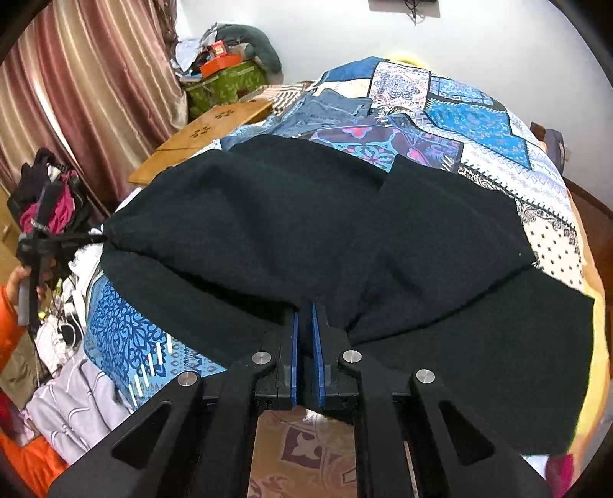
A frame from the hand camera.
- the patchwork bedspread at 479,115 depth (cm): 35.1
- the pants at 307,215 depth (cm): 16.6
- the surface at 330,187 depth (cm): 19.2
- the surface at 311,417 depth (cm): 8.9
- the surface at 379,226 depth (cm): 15.3
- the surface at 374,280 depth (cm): 13.1
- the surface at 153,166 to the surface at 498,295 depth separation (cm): 49.5
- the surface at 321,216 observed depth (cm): 16.6
